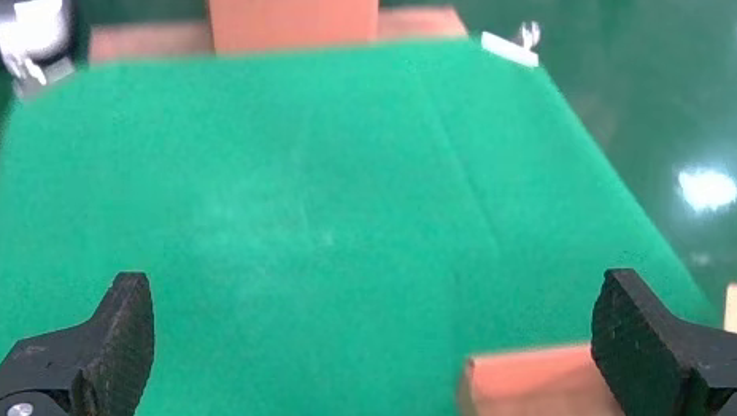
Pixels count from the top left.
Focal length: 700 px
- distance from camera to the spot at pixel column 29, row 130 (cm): 69.3
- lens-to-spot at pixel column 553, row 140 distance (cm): 73.2
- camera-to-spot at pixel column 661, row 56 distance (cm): 90.4
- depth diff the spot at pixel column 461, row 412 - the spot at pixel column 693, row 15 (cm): -50.7
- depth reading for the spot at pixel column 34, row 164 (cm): 65.6
